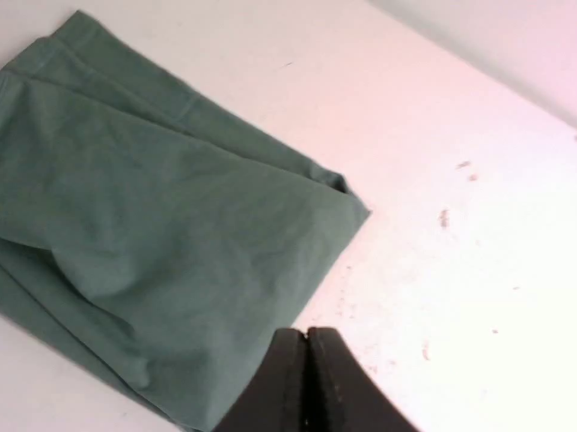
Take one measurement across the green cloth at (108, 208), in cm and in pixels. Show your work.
True size ≈ 25.7 cm
Opposite edges: (29, 331), (187, 86)
Apparent size = √((187 - 29)² + (331 - 86)²) = 292 px
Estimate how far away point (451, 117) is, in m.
0.584
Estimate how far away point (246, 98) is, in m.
0.533
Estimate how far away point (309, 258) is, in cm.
44.4
